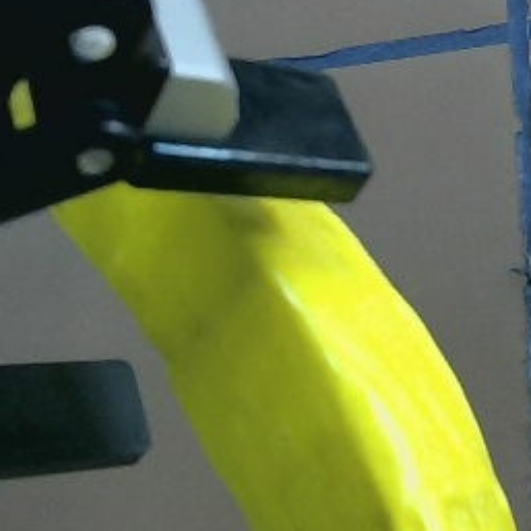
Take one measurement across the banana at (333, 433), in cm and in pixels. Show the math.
Physical span ≈ 3.7 cm
Edges: (227, 489), (453, 372)
Span in the image = √((453 − 227)² + (489 − 372)²) = 254 px
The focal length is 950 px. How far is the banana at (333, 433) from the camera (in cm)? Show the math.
Distance = focal length × physical span ÷ span in the image = 950 × 3.7 ÷ 254 = 13.8 cm
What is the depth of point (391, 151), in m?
0.430
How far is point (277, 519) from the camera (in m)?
0.135
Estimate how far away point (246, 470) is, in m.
0.139
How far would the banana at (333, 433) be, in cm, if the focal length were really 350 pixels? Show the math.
Distance = focal length × physical span ÷ span in the image = 350 × 3.7 ÷ 254 = 5.1 cm
